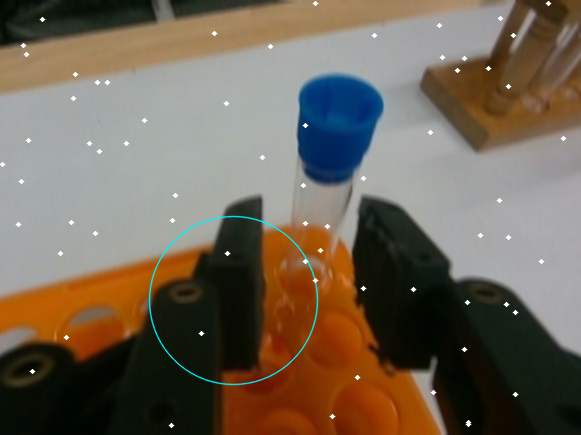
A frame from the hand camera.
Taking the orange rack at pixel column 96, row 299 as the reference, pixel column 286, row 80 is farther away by 15.2 cm.
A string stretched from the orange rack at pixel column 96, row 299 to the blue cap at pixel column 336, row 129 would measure 9.6 cm.
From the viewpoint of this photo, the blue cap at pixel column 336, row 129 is 6.4 cm away.
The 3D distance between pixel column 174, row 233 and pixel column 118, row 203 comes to 3.6 cm.
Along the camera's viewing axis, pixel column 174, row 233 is 19.3 cm out.
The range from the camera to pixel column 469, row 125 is 24.0 cm.
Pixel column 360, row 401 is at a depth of 11.1 cm.
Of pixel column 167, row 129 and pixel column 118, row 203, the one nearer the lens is pixel column 118, row 203.
